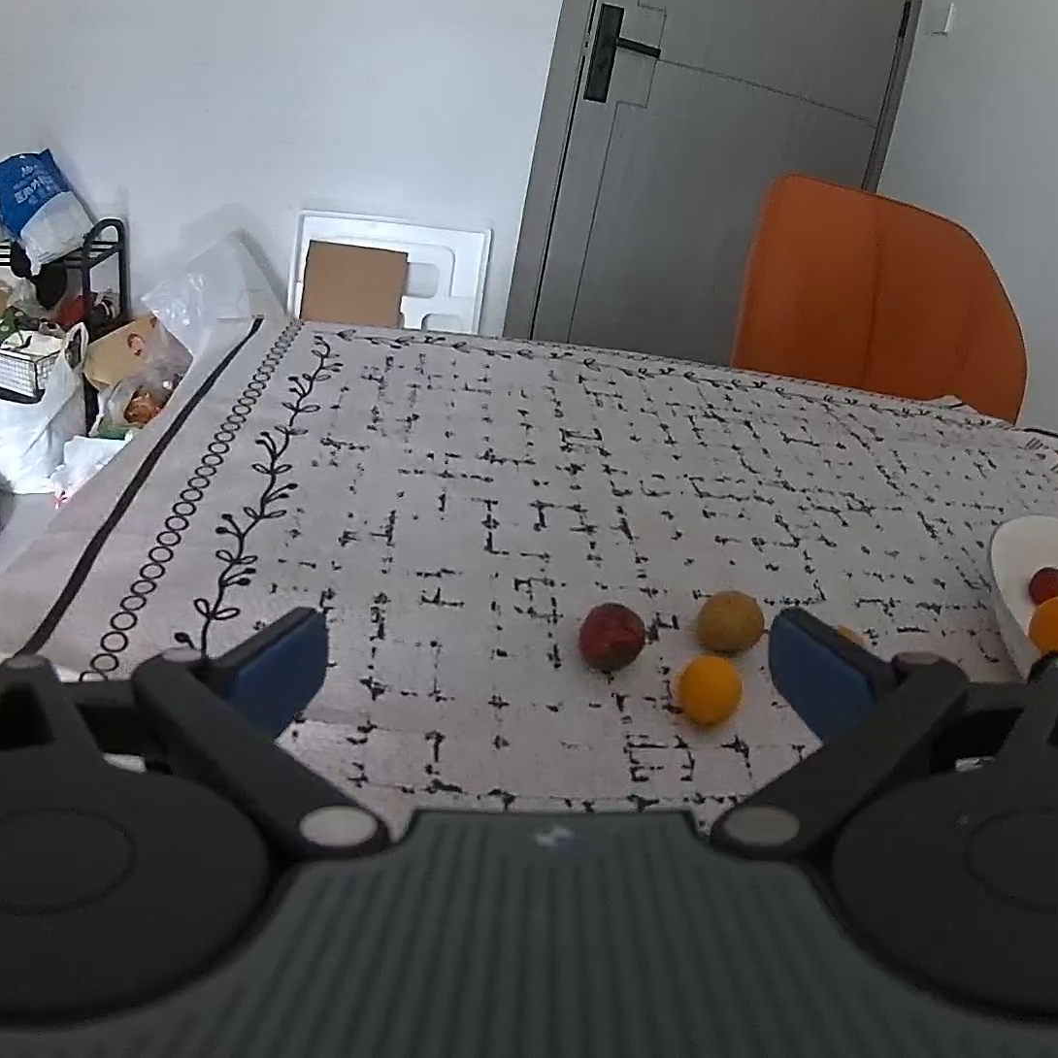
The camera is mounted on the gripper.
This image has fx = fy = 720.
gripper opening for the red fruit at <609, 635>: 0.9 inches.
the white plate at <1030, 543> / the red fruit at <609, 635> distance: 10.7 inches.
the white plate or the red fruit at <609, 635> in front: The red fruit.
